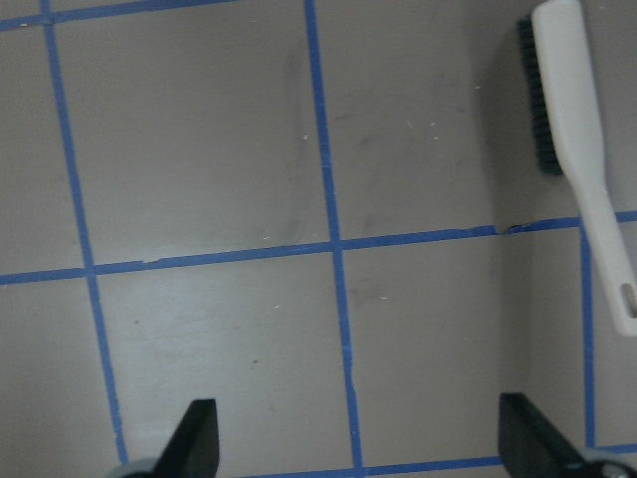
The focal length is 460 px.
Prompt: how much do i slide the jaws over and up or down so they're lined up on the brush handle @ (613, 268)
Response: right: 21.8 cm, up: 1.5 cm

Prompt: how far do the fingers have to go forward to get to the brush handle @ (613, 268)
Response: 20.9 cm

